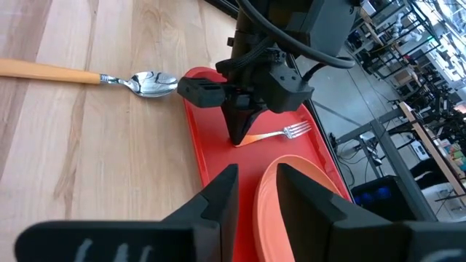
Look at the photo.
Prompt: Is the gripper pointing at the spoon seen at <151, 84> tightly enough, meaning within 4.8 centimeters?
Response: no

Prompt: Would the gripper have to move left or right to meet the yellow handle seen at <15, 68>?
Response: left

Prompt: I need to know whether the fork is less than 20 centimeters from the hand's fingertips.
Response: no

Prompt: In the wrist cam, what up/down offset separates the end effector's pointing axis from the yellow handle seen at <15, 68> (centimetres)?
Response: up by 3.3

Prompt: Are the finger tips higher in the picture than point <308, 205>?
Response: yes

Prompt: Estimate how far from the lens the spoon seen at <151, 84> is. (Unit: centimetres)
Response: 30.0

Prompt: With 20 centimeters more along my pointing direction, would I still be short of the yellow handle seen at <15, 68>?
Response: no

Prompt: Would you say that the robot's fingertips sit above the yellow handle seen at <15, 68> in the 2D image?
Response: no

